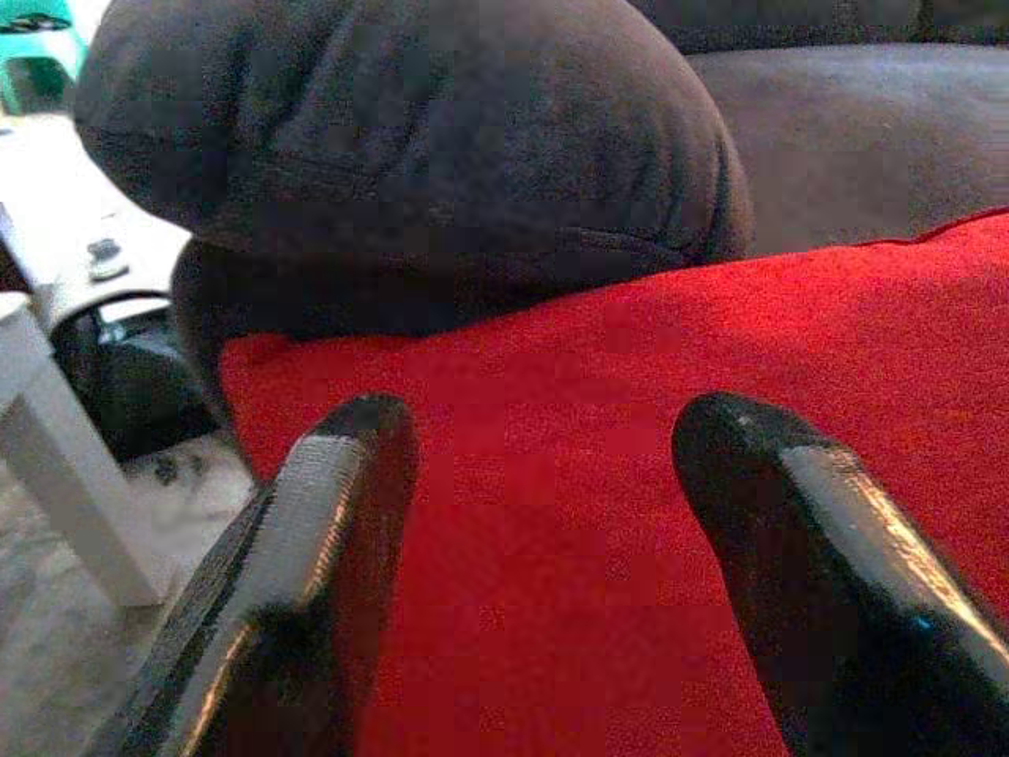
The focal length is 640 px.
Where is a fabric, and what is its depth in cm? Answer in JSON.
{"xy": [335, 130], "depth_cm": 19.6}
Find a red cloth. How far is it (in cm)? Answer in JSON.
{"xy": [562, 619], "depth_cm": 17.5}
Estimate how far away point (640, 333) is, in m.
0.217
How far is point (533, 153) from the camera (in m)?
0.208
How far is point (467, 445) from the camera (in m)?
0.207
